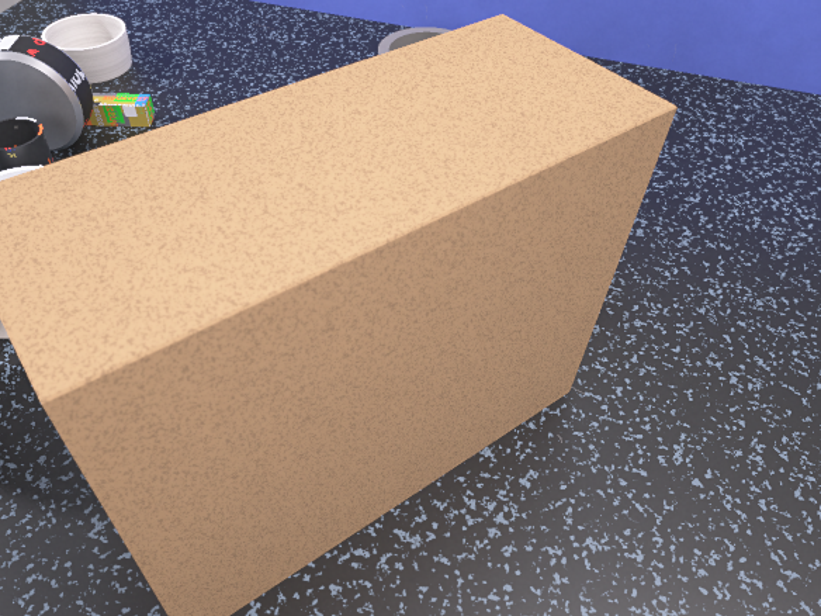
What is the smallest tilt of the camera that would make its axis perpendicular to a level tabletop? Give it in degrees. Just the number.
44
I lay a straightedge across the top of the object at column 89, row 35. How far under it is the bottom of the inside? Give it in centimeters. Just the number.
3.0
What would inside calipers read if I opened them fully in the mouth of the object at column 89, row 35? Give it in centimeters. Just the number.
7.0
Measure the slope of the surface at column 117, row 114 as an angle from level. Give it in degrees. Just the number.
90
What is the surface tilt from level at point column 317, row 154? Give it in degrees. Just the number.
0
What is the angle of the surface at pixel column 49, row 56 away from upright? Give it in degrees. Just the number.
53
